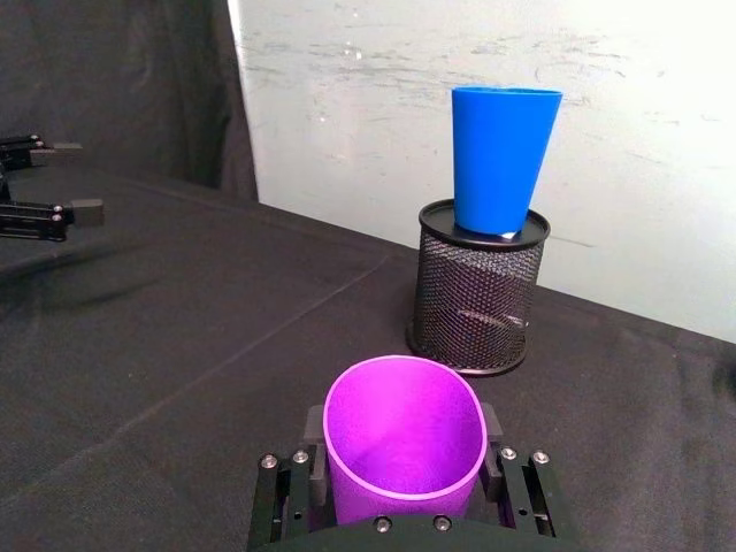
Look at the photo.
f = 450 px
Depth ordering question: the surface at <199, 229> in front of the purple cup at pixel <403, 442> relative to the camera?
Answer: no
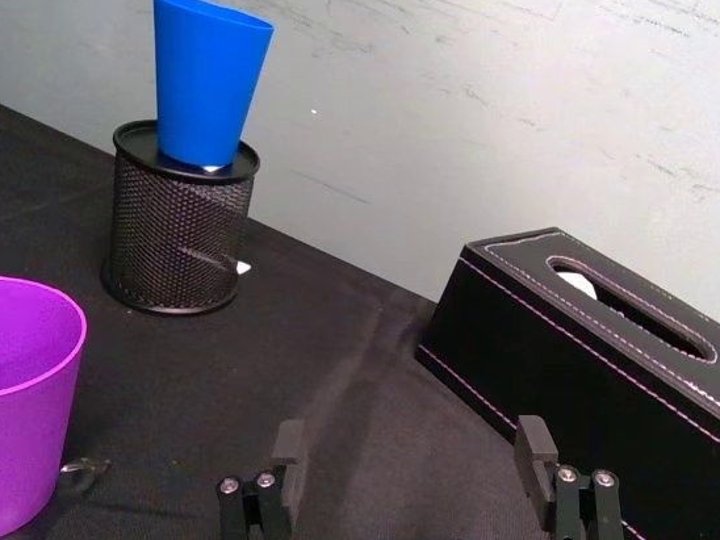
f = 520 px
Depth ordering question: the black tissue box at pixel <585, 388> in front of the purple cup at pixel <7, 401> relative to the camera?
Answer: no
